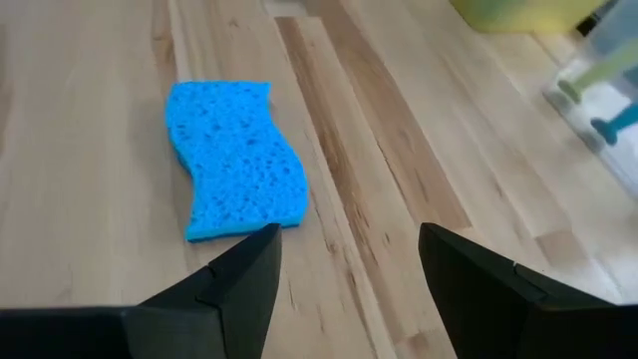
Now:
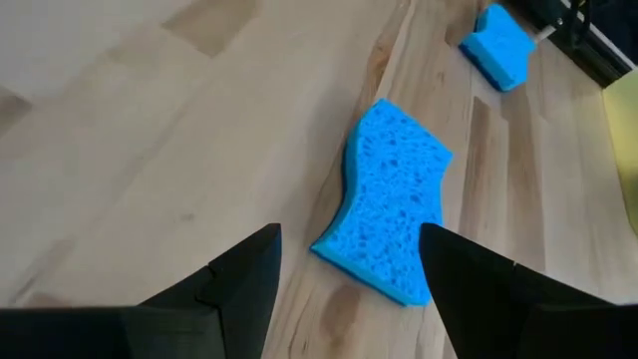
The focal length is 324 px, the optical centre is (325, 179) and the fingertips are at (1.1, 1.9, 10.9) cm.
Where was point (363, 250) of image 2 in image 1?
[225, 212]
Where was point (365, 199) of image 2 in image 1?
[205, 174]
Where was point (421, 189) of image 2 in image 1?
[252, 131]
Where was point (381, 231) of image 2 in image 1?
[233, 188]
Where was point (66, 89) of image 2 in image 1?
out of view
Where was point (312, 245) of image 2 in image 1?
[186, 238]
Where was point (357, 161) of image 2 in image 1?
[180, 149]
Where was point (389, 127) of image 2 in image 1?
[194, 102]
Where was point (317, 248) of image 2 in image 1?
[189, 237]
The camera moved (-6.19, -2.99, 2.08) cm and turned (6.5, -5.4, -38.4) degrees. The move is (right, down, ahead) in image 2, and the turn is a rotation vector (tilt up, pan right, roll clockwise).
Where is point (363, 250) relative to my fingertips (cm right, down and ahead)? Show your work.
In image 1: (225, 212)
Lens distortion: small
With the camera's turn undone = (225, 212) rotated by (-6.5, 5.4, 38.4) degrees = (244, 187)
Shift in x = 244 - 363 = -119 px
Pixels from centre = 244 - 325 = -81 px
Depth = (focal length * move right - pixels from centre * move ahead) / shift = (324 * (-6.19) - (-81) * 2.08) / (-119) = (-2005.56 - (-168.48)) / (-119) = -1837.08 / (-119) = 15.4 cm
Right of the camera = (x - centre x) * depth / focal length = (363 - 325) * 15.4 / 324 = 1.8 cm
Down from the camera = (y - centre y) * depth / focal length = (250 - 179) * 15.4 / 324 = 3.4 cm
From the fingertips = (right, down, depth) - fingertips = (1.8, 3.4, 15.4) - (1.1, 1.9, 10.9) = (0.7, 1.5, 4.5) cm
Between the fingers? no
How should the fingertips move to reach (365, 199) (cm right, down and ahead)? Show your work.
In image 1: (205, 174)
Lens distortion: small
With the camera's turn undone = (205, 174) rotated by (-6.5, 5.4, 38.4) degrees = (254, 146)
Shift in x = 254 - 365 = -111 px
Pixels from centre = 254 - 325 = -71 px
Depth = (focal length * move right - pixels from centre * move ahead) / shift = (324 * (-6.19) - (-71) * 2.08) / (-111) = (-2005.56 - (-147.68)) / (-111) = -1857.88 / (-111) = 16.7 cm
Right of the camera = (x - centre x) * depth / focal length = (365 - 325) * 16.7 / 324 = 2.1 cm
Down from the camera = (y - centre y) * depth / focal length = (199 - 179) * 16.7 / 324 = 1.0 cm
From the fingertips = (right, down, depth) - fingertips = (2.1, 1.0, 16.7) - (1.1, 1.9, 10.9) = (1.0, -0.9, 5.8) cm
Between the fingers? no
